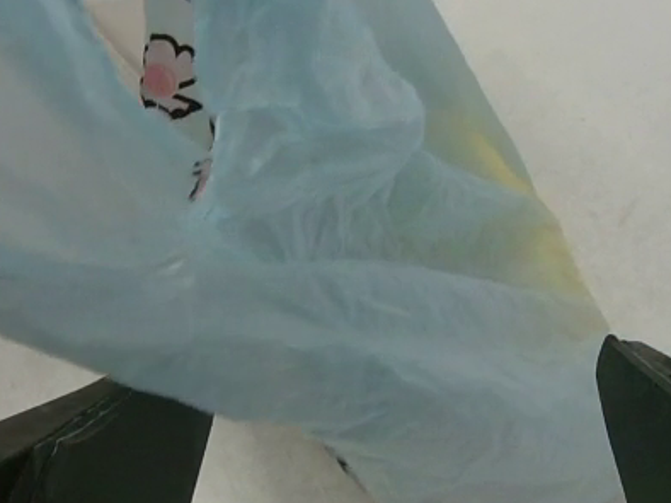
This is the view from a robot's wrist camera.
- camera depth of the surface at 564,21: 539 mm
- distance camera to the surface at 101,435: 100 mm
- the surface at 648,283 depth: 414 mm
